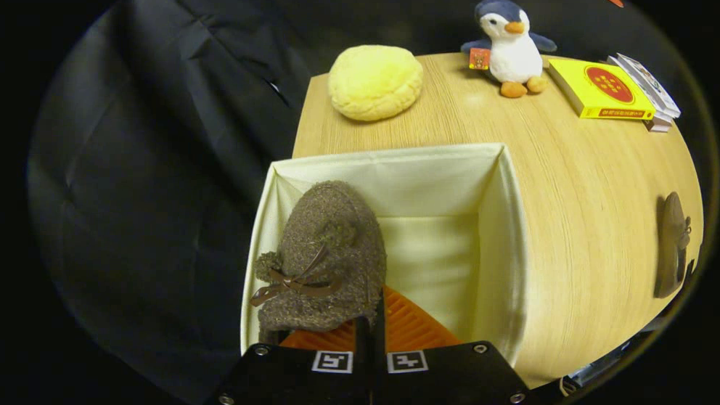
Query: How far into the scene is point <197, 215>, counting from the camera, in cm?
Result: About 53.6 centimeters from the camera.
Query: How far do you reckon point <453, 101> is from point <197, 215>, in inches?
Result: Around 26.7 inches.
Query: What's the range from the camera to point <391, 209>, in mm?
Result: Looks like 270 millimeters.
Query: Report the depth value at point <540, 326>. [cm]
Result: Estimated at 20.3 centimeters.
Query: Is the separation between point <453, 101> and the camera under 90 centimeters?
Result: Yes
